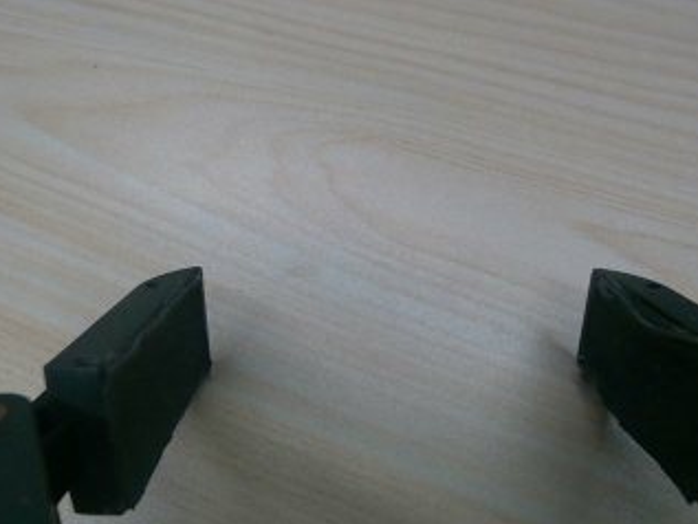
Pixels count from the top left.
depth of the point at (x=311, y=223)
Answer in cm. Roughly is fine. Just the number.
13
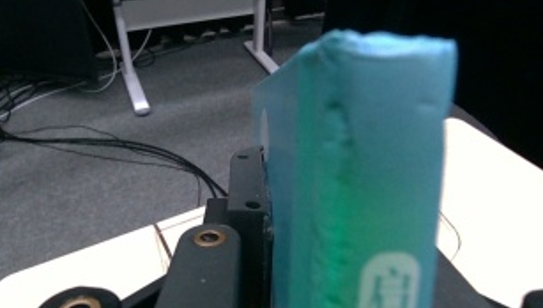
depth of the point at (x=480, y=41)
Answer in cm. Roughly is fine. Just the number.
140
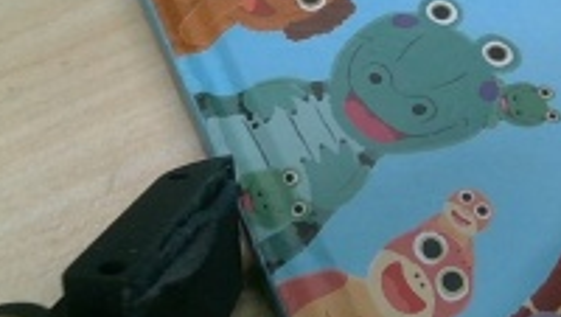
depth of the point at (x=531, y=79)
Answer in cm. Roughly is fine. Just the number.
11
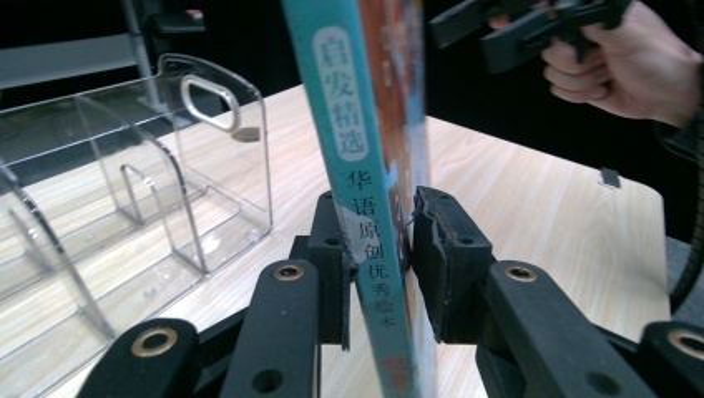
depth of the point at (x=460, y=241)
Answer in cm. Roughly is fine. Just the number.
8
